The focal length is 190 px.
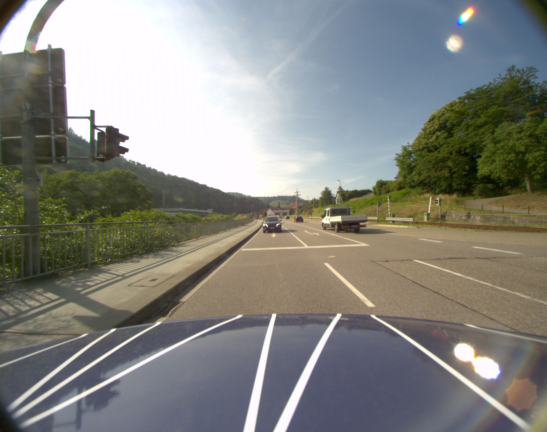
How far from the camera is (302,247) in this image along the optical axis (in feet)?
32.6

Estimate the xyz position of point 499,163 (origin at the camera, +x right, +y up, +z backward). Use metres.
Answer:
(24.62, 6.03, -21.04)

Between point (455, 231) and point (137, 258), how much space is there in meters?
20.0

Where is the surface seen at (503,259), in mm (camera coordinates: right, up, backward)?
(7333, -1319, -6149)

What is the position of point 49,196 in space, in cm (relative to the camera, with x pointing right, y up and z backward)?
(-6783, 652, -5783)

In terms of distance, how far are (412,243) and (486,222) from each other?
18.5 metres

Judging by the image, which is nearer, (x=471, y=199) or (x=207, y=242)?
(x=207, y=242)

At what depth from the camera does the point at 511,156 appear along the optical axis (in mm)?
20342

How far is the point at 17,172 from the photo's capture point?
434 centimetres

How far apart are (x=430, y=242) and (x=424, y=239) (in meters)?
0.96

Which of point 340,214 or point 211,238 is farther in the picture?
point 340,214

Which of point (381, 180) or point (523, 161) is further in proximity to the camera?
point (381, 180)

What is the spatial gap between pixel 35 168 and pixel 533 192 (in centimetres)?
4179

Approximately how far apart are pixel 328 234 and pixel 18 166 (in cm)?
1544

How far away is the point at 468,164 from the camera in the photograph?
2868 centimetres

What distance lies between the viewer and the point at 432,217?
2661cm

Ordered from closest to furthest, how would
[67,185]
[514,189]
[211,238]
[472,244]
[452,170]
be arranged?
[472,244]
[211,238]
[514,189]
[452,170]
[67,185]

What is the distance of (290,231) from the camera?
20520 mm

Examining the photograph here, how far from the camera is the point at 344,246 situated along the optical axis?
9.74 m

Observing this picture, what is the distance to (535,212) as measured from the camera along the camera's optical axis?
16569 mm

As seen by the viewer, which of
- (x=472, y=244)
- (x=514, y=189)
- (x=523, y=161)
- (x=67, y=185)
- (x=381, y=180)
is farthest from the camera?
(x=67, y=185)

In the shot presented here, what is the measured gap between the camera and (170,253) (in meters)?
8.16

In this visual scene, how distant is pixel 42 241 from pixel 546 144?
121 ft
